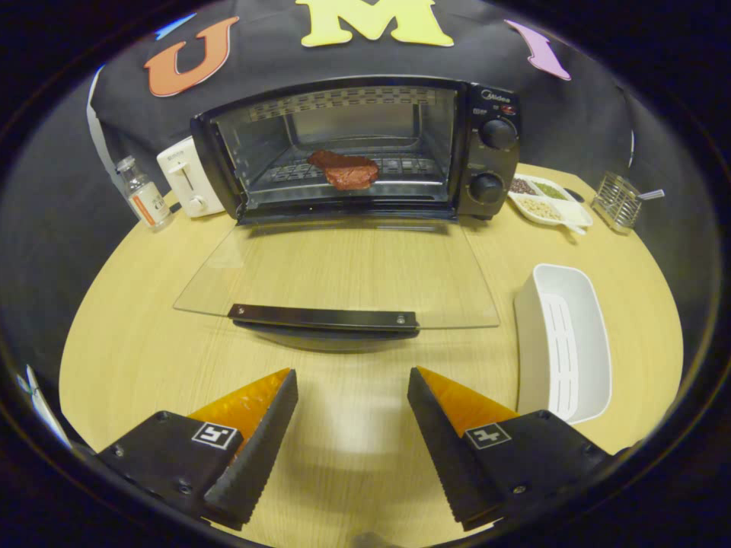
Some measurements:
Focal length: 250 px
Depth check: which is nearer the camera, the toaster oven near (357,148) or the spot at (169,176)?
spot at (169,176)
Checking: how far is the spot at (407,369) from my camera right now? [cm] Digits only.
16.8
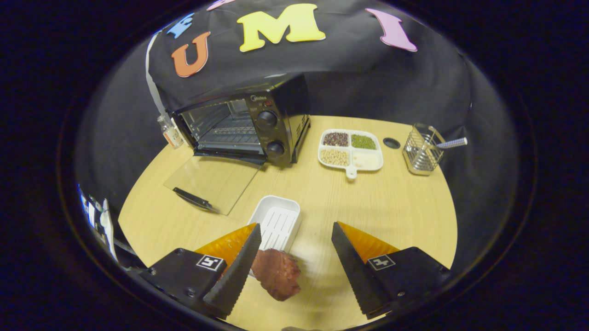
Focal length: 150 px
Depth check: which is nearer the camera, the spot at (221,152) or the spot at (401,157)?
spot at (401,157)
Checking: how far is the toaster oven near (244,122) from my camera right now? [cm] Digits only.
46.0
